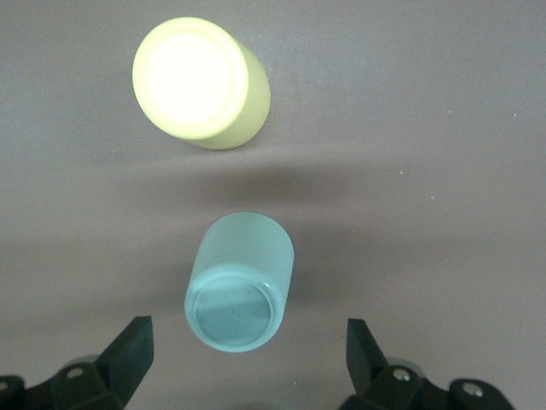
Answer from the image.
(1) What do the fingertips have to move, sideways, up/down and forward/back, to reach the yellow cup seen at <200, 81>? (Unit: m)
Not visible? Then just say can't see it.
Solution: left: 0.025m, up: 0.119m, forward: 0.008m
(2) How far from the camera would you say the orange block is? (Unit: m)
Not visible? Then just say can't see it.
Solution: can't see it
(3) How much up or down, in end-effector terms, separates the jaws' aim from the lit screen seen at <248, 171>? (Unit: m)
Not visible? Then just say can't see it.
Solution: can't see it
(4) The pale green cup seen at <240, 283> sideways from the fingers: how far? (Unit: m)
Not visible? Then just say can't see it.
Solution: left: 0.008m
